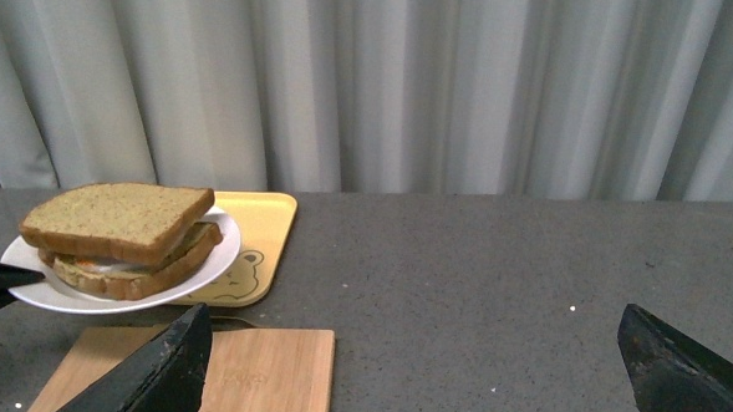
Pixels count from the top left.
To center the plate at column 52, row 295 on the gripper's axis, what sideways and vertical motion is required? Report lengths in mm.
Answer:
The gripper should go 264 mm left and 197 mm down.
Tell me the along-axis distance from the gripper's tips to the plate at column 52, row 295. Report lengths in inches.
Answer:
I'd say 9.3 in.
